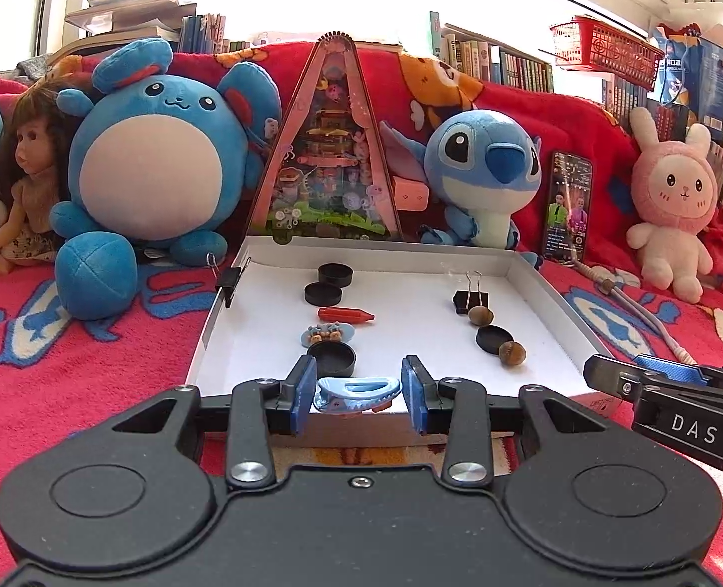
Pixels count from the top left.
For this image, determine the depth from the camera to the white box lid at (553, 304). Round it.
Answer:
0.33 m
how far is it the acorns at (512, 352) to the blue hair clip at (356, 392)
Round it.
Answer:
0.18 m
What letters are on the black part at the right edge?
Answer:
DAS
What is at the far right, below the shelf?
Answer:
It is a pink plush toy with long rabbit-like ears.
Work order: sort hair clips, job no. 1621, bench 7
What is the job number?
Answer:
1621
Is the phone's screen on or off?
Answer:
The phone's screen is on.
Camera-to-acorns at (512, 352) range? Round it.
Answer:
0.27 m
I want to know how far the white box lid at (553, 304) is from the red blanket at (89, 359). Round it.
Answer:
0.40 m
